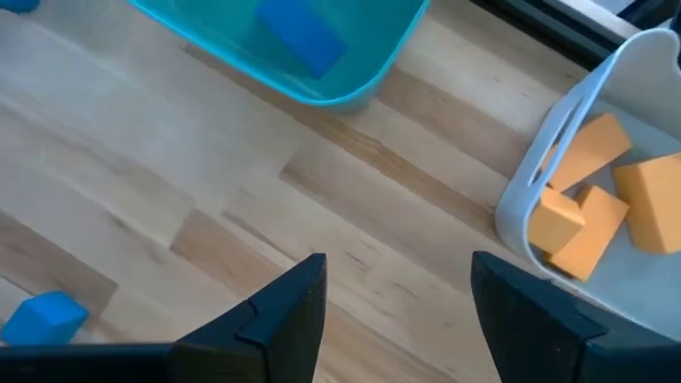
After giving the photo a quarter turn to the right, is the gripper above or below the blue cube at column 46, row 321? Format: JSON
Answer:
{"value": "below"}
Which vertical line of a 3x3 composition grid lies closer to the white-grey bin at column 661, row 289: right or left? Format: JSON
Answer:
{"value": "right"}
